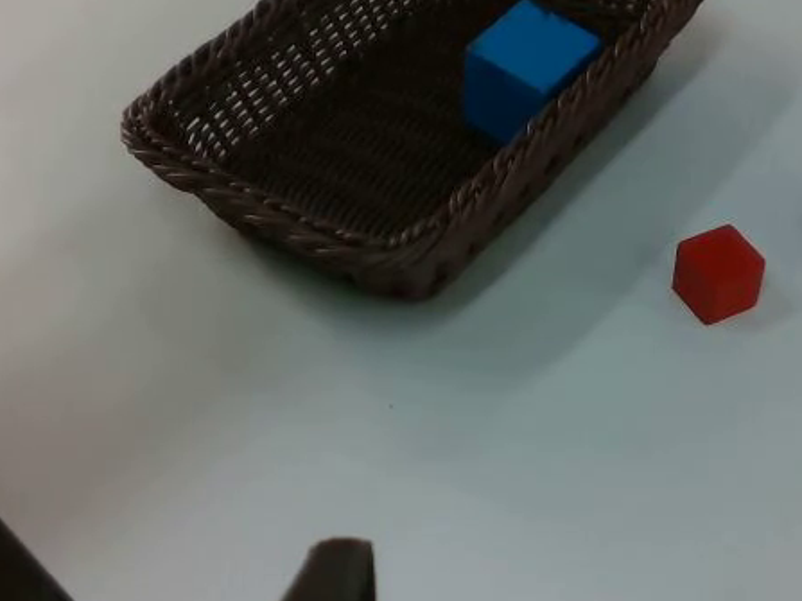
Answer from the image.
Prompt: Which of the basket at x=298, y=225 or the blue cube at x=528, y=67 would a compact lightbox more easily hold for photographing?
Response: The blue cube

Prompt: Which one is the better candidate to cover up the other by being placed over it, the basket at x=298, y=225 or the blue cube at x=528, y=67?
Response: The basket

